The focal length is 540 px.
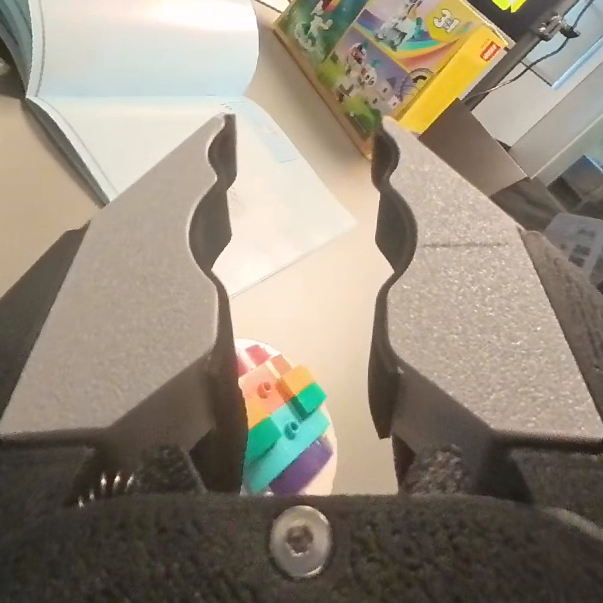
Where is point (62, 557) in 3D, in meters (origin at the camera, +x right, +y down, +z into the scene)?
(-0.022, 0.022, 0.057)

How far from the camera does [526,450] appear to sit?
68 millimetres

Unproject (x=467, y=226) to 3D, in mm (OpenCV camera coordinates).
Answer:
(29, -14, 94)

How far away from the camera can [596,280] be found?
11.552 ft

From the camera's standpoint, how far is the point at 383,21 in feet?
1.361

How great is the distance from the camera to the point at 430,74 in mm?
391

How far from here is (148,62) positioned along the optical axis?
27.1cm

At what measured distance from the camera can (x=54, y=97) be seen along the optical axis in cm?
23.5

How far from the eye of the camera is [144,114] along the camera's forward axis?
0.270 metres

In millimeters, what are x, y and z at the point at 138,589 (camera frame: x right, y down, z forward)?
(-14, 24, 55)

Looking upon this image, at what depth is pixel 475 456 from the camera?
0.070 m

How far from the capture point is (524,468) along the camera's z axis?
0.216 feet
